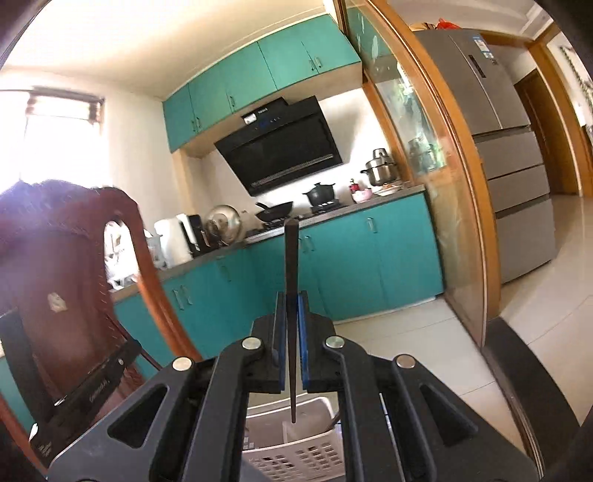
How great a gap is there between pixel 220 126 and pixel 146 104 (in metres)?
0.840

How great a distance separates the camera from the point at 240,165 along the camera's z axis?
1.837 meters

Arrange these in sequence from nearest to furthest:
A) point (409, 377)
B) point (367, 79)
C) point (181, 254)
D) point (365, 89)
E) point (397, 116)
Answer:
point (409, 377) < point (181, 254) < point (397, 116) < point (367, 79) < point (365, 89)

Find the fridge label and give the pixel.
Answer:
(482, 46)

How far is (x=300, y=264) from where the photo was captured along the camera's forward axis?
1532 mm

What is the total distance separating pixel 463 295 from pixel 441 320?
238 mm

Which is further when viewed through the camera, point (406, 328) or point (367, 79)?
point (367, 79)

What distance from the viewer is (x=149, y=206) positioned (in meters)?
1.447

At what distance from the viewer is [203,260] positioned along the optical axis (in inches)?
45.06

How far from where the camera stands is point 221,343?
1066 millimetres

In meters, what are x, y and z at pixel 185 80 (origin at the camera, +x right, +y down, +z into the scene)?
(-1.048, -1.556, 1.624)

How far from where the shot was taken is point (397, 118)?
1276 millimetres

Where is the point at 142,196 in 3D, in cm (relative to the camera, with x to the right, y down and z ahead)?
(-111.7, -32.7, 140.5)

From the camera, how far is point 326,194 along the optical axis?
163.9cm

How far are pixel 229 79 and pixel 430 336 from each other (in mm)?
2328

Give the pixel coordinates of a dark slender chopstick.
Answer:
(292, 260)

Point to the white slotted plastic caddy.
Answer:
(297,458)

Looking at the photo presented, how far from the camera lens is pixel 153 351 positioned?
26.62 inches

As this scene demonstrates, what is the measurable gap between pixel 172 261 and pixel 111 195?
80.0 cm
